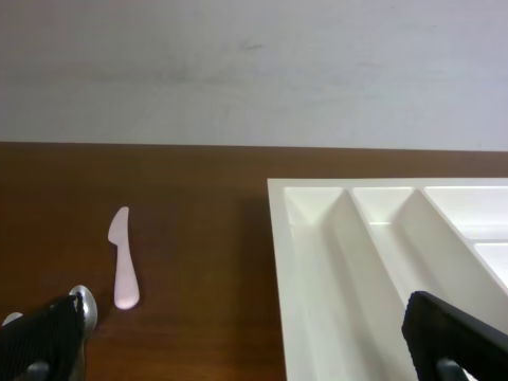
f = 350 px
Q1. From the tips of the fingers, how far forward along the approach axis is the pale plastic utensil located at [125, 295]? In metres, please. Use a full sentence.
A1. Looking down the gripper's axis, the fingertips are behind the pale plastic utensil located at [125, 295] by 0.164m.

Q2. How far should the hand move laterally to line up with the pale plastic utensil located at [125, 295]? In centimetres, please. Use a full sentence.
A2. The left-right offset of the pale plastic utensil located at [125, 295] with respect to the end effector is 10.8cm to the left.

